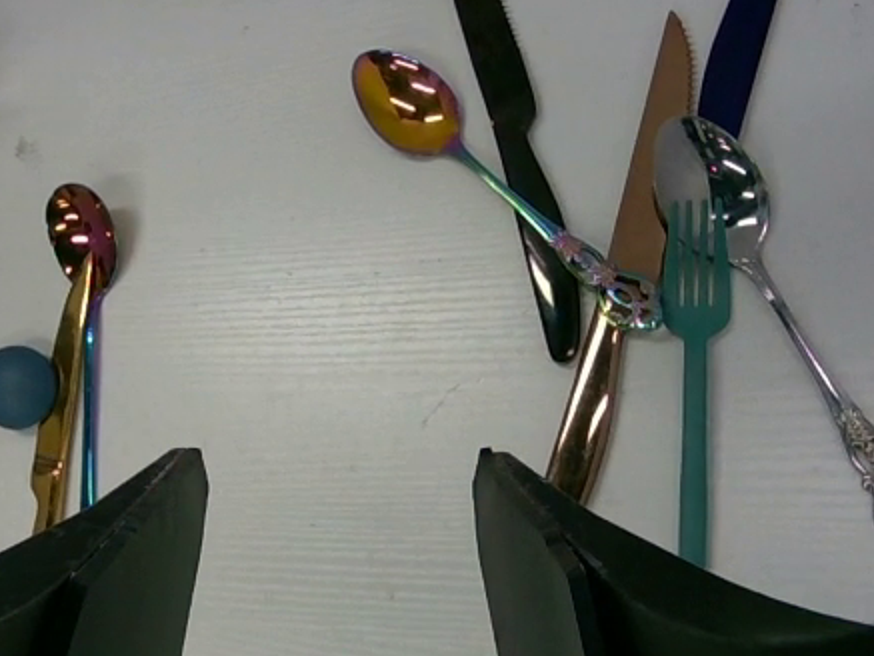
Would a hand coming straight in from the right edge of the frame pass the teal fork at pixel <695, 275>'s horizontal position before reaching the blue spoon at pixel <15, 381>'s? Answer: yes
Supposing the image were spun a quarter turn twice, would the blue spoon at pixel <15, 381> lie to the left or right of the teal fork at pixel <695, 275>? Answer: right
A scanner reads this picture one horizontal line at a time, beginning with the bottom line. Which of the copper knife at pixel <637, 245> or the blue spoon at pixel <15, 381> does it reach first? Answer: the blue spoon
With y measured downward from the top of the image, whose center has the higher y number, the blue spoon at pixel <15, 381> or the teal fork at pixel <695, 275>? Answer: the blue spoon
